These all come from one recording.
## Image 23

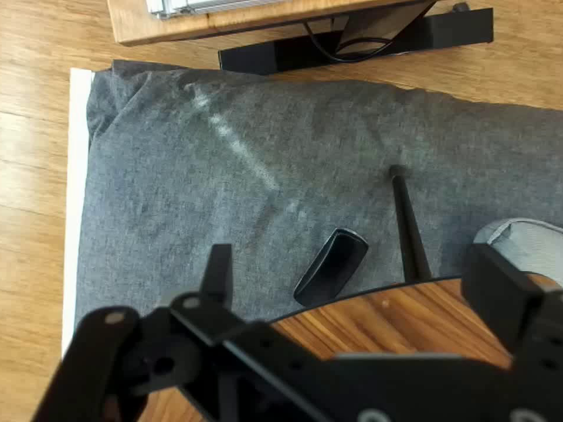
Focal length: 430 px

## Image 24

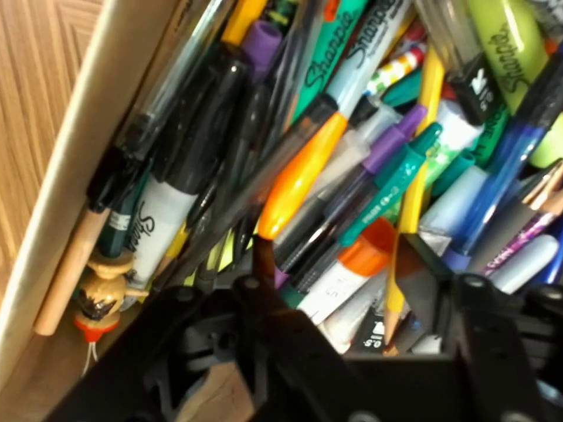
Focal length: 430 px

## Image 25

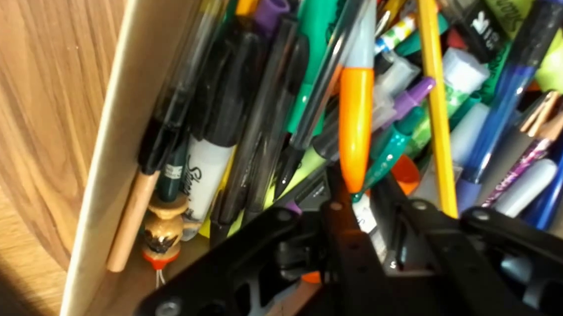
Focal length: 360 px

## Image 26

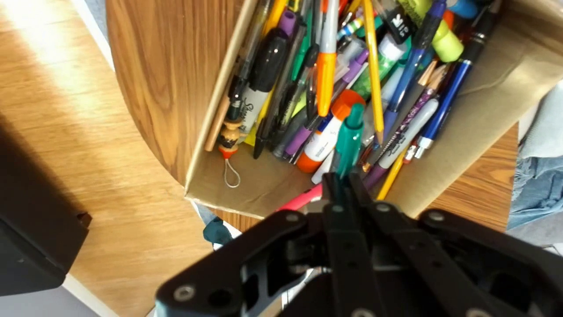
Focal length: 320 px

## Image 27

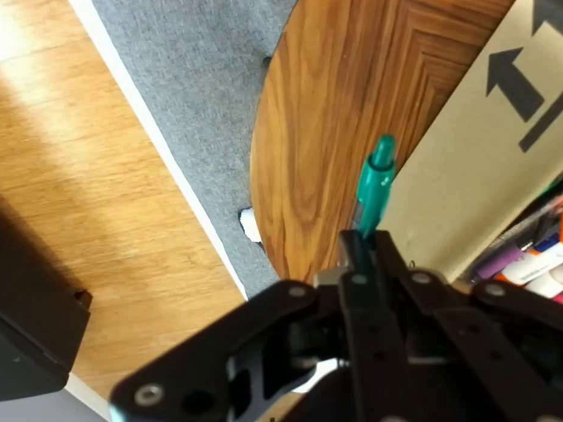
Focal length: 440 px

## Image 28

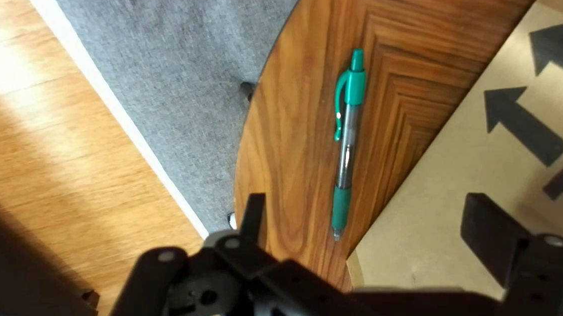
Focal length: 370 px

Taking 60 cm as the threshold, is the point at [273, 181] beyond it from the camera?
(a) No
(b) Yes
(a)
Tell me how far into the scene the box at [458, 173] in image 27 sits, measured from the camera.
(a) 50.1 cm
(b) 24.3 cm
(b)
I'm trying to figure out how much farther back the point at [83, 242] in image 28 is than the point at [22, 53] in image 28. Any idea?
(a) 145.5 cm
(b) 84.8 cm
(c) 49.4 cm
(c)
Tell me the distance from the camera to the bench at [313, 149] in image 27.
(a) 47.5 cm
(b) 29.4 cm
(b)
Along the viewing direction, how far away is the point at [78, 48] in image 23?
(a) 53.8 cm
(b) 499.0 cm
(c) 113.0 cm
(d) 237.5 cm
(c)
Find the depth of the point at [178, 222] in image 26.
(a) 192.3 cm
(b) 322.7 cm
(a)
